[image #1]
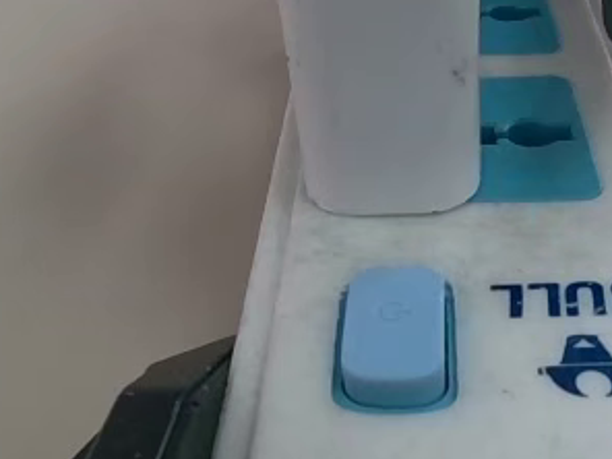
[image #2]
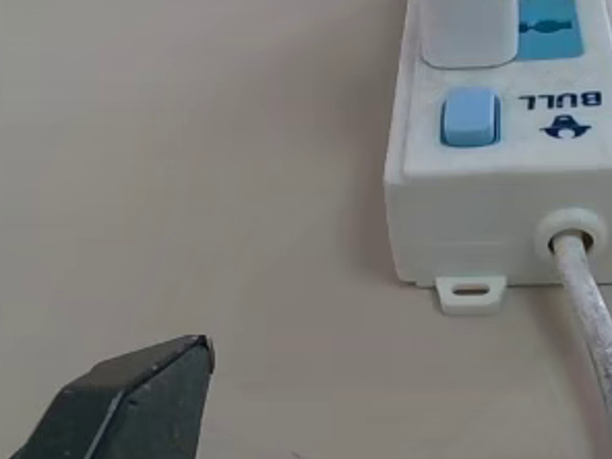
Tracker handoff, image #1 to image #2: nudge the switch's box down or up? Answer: Up
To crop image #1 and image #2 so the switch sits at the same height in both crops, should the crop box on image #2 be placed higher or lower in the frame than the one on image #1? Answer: Higher
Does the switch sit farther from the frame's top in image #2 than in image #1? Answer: No
